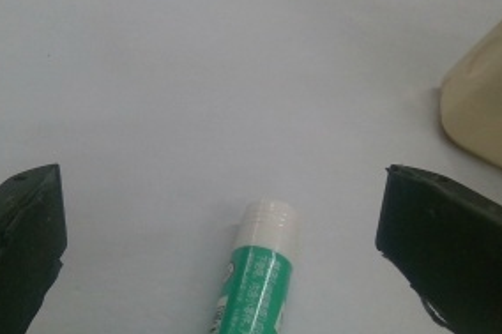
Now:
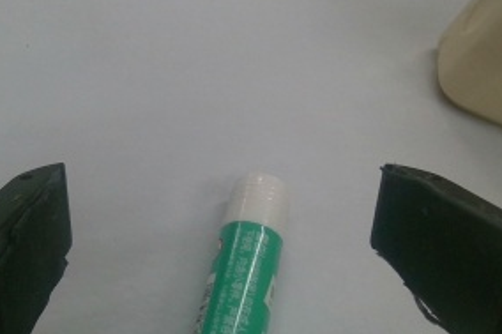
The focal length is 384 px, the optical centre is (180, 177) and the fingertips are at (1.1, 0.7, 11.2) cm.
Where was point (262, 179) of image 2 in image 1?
[274, 205]
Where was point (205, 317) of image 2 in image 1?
out of view
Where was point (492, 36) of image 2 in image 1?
[495, 82]
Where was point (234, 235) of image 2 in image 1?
[246, 260]
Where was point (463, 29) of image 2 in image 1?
[467, 72]
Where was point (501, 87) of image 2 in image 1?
[500, 131]
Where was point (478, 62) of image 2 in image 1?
[479, 106]
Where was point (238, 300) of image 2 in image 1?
[249, 325]
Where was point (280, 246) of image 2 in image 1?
[290, 272]
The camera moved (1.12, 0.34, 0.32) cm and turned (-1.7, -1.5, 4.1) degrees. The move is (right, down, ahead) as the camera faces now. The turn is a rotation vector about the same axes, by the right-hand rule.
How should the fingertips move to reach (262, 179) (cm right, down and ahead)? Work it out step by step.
Match in image 1: (274, 205)
Lens distortion: small
Without the rotation = (274, 205) rotated by (1.7, 1.5, -4.1) degrees = (286, 187)
Shift in x = 286 - 262 = 24 px
Pixels from centre = 286 - 180 = 106 px
Depth = (focal length × move right - pixels from centre × move ahead) / shift = (384 × 1.12 - 106 × 0.32) / 24 = (430.08 - 33.92) / 24 = 396.16 / 24 = 16.5 cm
Right of the camera = (x - centre x) × depth / focal length = (262 - 180) × 16.5 / 384 = 3.5 cm
Down from the camera = (y - centre y) × depth / focal length = (179 - 177) × 16.5 / 384 = 0.1 cm
From the fingertips = (right, down, depth) - fingertips = (3.5, 0.1, 16.5) - (1.1, 0.7, 11.2) = (2.4, -0.6, 5.3) cm
Would closing now pinch that exact spot? no
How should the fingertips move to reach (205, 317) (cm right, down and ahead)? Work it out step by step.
Match in image 1: out of view, so can't triangulate
Estimated depth ≈ 13.0 cm
Right of the camera = (x - centre x) × depth / focal length = (205 - 180) × 13.0 / 384 = 0.8 cm
Down from the camera = (y - centre y) × depth / focal length = (317 - 177) × 13.0 / 384 = 4.7 cm
From the fingertips = (right, down, depth) - fingertips = (0.8, 4.7, 13.0) - (1.1, 0.7, 11.2) = (-0.3, 4.0, 1.8) cm
Would closing now pinch that exact spot? no
